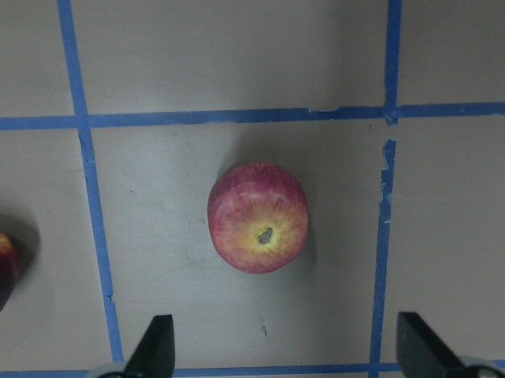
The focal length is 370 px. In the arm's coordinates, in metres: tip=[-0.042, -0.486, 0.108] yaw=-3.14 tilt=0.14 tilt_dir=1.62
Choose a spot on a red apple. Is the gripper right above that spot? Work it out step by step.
Red apple: at (256, 208)
Where the gripper would land: (273, 244)
Error right in the image ≈ -0.011 m
Error up in the image ≈ 0.026 m
Image right, in the arm's axes = (cos(yaw), sin(yaw)) = (cos(-3.14), sin(-3.14)) = (-1.000, -0.002)
Image up, in the arm's axes = (-sin(yaw), cos(yaw)) = (0.002, -1.000)
Move = error right × image right + error up × image up = -0.011 × (-1.000, -0.002) + 0.026 × (0.002, -1.000) = (0.011, -0.026) m
New position = tip + move = (-0.042, -0.486) + (0.011, -0.026) = (-0.031, -0.512) m
Distance to move = √(0.011² + (-0.026)²) = 0.028 m
Lined up (within 0.02 m)? 0.028 ≥ 0.02, so no
